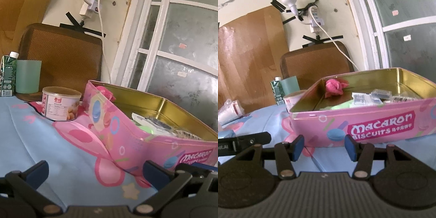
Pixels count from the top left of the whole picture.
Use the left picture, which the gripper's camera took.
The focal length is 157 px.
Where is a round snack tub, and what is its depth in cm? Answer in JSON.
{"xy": [60, 105], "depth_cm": 30.2}
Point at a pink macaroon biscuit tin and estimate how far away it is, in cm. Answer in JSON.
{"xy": [115, 132], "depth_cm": 24.1}
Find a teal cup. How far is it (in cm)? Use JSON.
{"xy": [28, 76], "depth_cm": 41.7}
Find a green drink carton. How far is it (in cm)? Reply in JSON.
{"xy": [7, 75], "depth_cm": 38.1}
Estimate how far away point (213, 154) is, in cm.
27.6
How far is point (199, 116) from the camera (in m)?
0.507
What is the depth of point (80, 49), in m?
0.555
